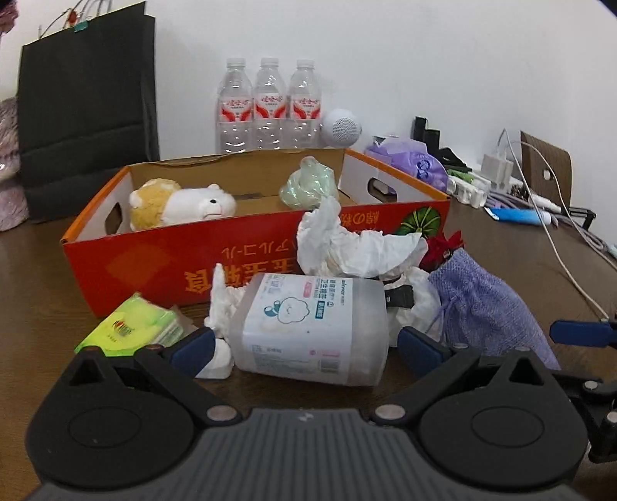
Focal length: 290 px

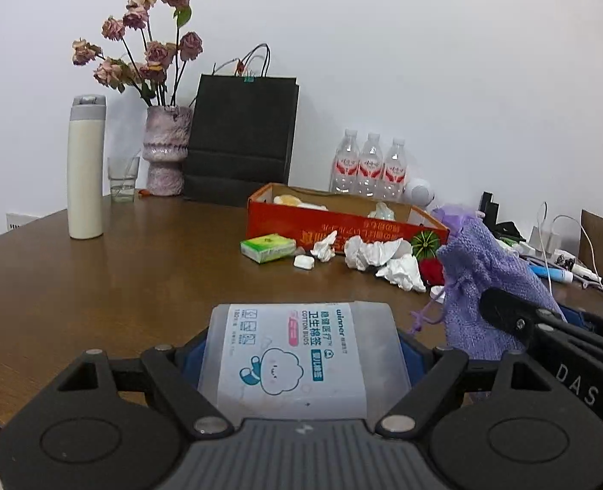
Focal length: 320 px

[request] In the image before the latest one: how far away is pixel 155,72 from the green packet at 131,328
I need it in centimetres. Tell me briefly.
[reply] About 47.4 cm.
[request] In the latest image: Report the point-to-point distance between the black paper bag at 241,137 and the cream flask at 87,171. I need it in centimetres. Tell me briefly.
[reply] It comes to 40.1 cm.
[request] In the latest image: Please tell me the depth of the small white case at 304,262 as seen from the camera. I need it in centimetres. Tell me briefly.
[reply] Close to 43.9 cm.
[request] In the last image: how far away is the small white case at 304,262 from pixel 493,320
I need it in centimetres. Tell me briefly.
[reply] roughly 31.2 cm
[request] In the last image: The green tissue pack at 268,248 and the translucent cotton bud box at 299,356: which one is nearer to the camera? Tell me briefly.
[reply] The translucent cotton bud box, I think.
